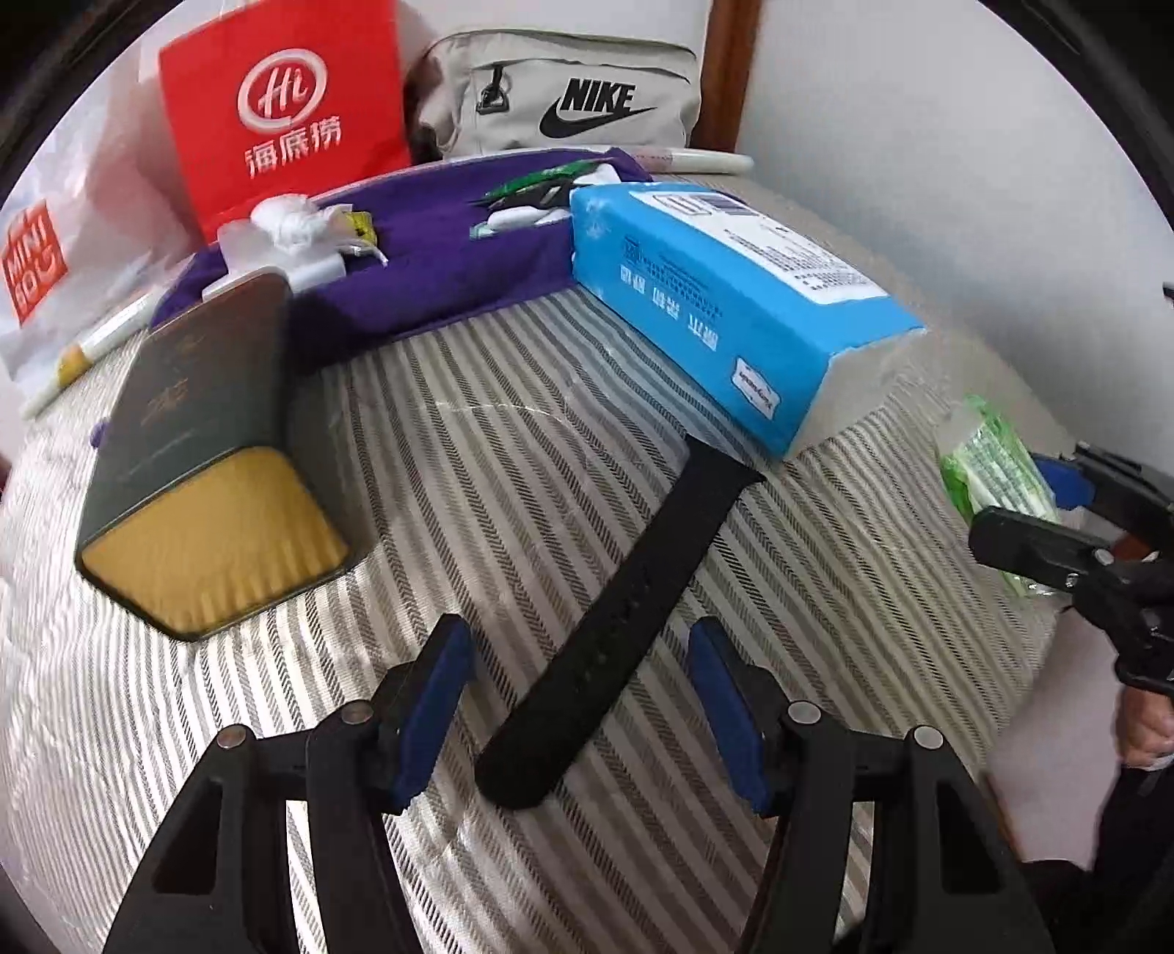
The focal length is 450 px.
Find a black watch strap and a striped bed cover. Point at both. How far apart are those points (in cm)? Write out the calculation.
Black watch strap: pixel (624, 617), depth ≈ 12.8 cm
Striped bed cover: pixel (476, 456), depth ≈ 15.9 cm
Offset in the image plane ≈ 7.1 cm
Depth offset = 15.9 − 12.8 = 3.1 cm
Distance = √(offset in the image plane² + depth offset²) = √(7.1² + 3.1²) = 7.7 cm
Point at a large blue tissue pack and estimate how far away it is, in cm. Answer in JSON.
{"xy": [734, 309], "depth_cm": 14.1}
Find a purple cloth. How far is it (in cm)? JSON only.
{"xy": [439, 250], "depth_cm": 18.1}
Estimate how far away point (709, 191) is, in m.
0.197
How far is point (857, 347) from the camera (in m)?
0.118
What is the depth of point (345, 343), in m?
0.183
